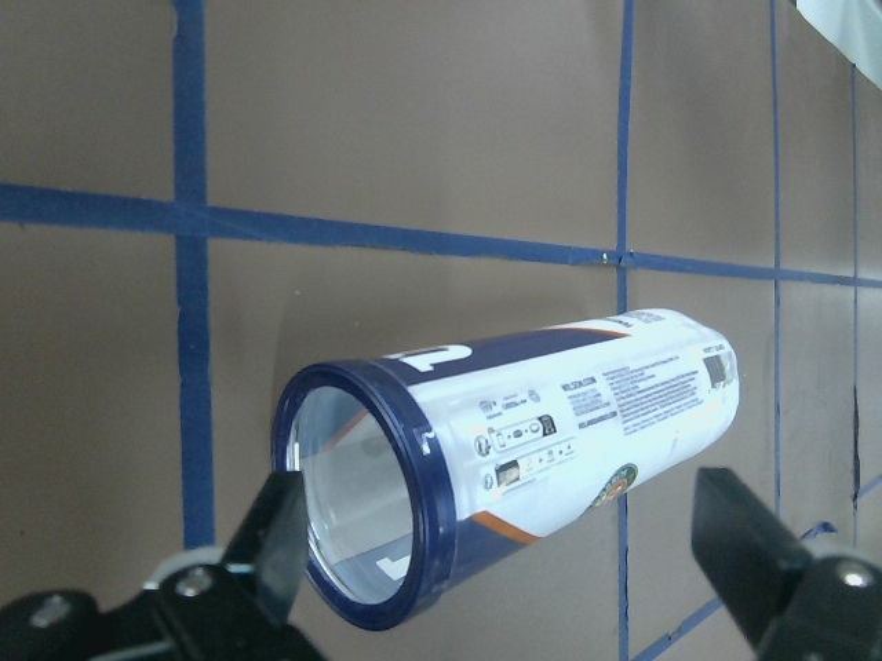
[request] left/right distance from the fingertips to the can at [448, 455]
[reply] Left by 1.3 cm.
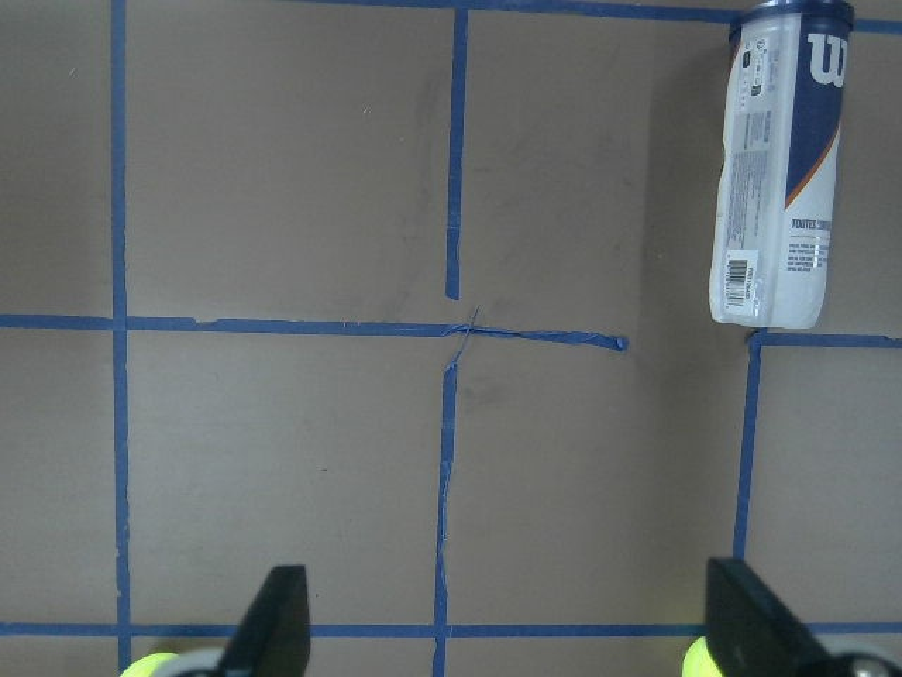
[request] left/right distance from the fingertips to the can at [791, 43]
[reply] Right by 20.1 cm.
